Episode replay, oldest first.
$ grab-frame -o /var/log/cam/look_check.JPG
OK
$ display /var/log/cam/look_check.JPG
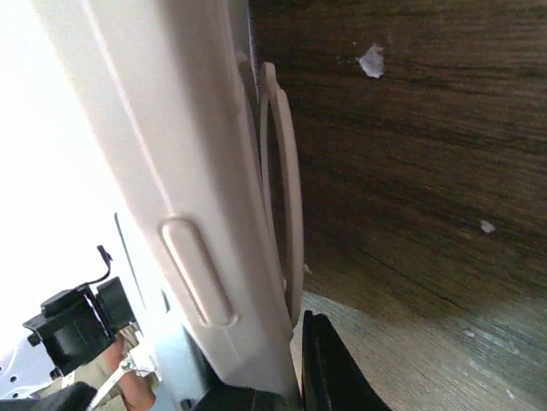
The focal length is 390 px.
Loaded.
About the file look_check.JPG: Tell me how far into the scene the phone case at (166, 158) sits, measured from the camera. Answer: 4 cm.
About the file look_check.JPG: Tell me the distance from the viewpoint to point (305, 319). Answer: 9 cm.
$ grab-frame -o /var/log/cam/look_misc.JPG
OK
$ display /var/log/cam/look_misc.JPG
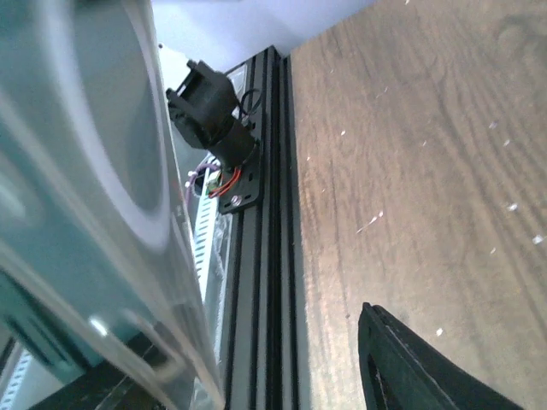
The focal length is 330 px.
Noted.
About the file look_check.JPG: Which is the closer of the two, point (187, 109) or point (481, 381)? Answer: Point (187, 109).
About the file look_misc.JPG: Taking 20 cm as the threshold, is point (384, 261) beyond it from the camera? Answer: Yep.
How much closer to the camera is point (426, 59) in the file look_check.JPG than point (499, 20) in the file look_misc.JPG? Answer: 33 cm.
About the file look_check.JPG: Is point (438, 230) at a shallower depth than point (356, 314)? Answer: Yep.
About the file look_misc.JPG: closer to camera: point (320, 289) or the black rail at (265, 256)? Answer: Point (320, 289).
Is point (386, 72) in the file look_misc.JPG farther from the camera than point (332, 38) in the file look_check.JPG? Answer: Yep.
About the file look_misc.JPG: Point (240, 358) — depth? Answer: 34 cm.
